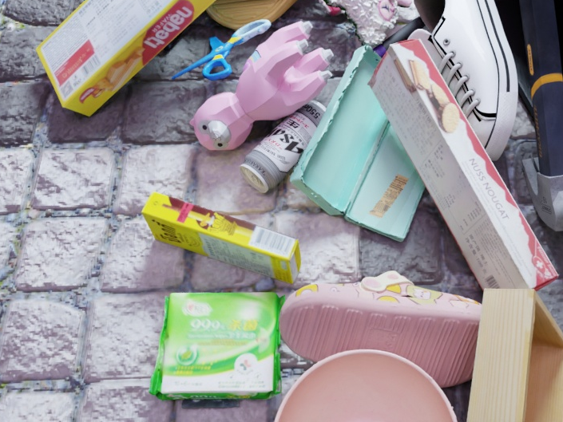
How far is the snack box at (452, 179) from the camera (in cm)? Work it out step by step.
Edges: (387, 50), (527, 289)
Physical size across the view ≈ 27.1 cm
Apparent size = √((527 − 387)² + (289 − 50)²) = 277 px
Focal length ≈ 730 px
Distance = focal length × physical size / apparent size = 730 × 27.1 / 277 = 71.4 cm
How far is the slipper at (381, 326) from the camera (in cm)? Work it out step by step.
Edges: (281, 308), (476, 346)
Physical size across the view ≈ 17.9 cm
Apparent size = √((476 − 281)² + (346 − 308)²) = 199 px
Distance = focal length × physical size / apparent size = 730 × 17.9 / 199 = 65.7 cm
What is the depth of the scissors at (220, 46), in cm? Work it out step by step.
Edges: (171, 78), (270, 22)
Physical size across the view ≈ 12.6 cm
Apparent size = √((270 − 171)² + (78 − 22)²) = 114 px
Distance = focal length × physical size / apparent size = 730 × 12.6 / 114 = 80.7 cm
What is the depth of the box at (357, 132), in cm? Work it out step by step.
Edges: (378, 56), (306, 196)
Physical size across the view ≈ 16.8 cm
Apparent size = √((378 − 306)² + (196 − 56)²) = 157 px
Distance = focal length × physical size / apparent size = 730 × 16.8 / 157 = 78.1 cm
